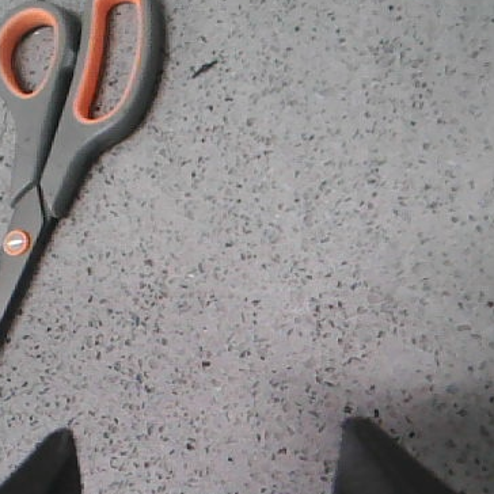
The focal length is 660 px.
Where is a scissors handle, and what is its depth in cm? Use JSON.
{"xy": [84, 137], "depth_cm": 26.6}
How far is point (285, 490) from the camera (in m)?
0.218
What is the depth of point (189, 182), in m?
0.259
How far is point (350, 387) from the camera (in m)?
0.221
